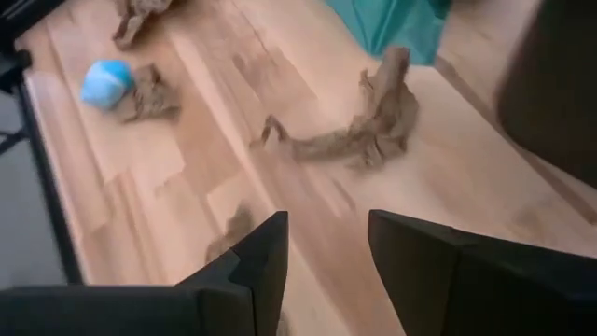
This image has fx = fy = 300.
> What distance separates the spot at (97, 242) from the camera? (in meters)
about 0.287m
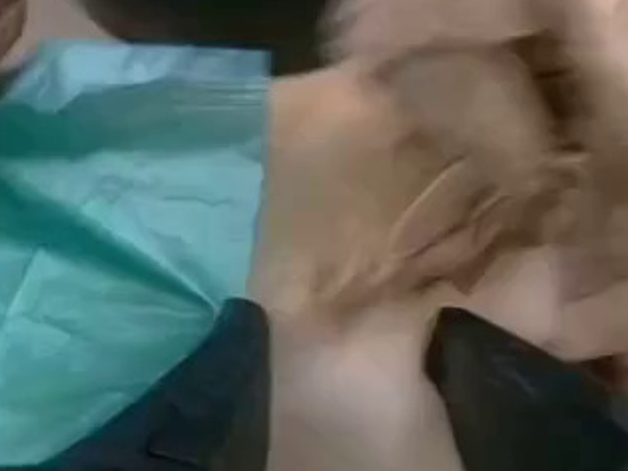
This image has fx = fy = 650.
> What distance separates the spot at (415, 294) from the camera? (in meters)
about 0.121m
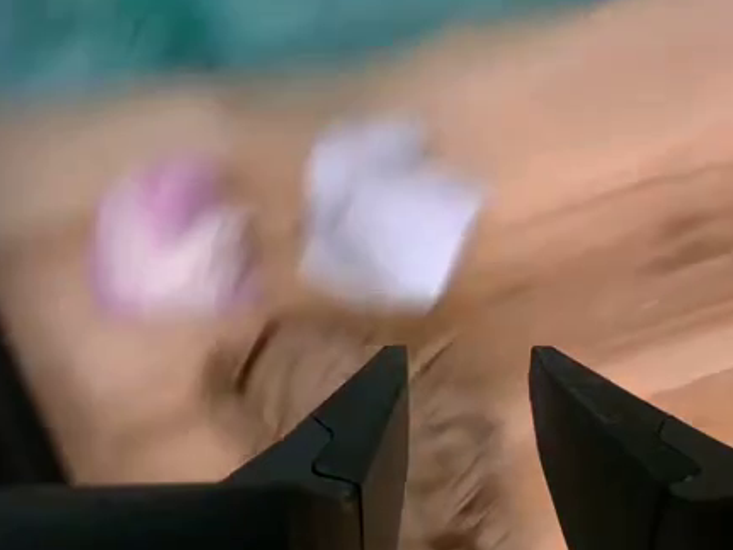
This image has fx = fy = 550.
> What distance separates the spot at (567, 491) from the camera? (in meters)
about 0.082m
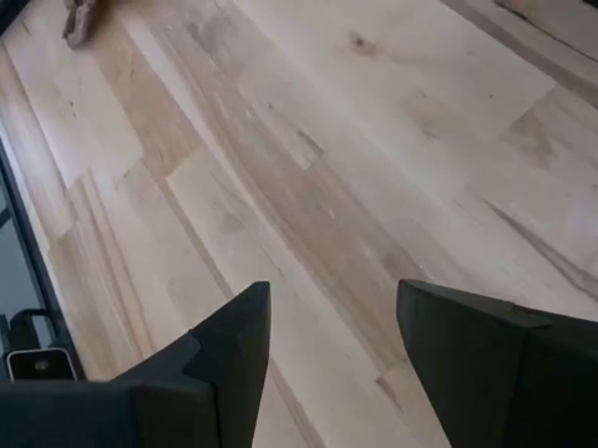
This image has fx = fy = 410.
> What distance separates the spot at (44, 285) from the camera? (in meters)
about 0.346m
